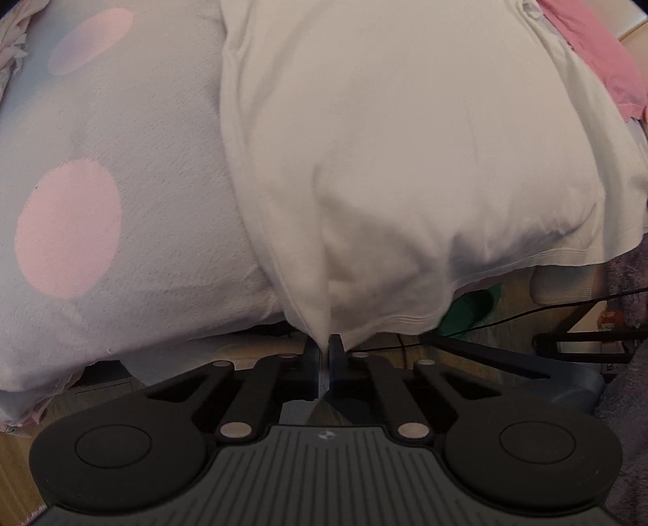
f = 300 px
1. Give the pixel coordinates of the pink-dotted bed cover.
x=122, y=181
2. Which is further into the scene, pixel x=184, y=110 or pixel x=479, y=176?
Pixel x=479, y=176 is deeper.
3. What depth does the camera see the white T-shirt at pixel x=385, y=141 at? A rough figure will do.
Estimated at 15 centimeters.
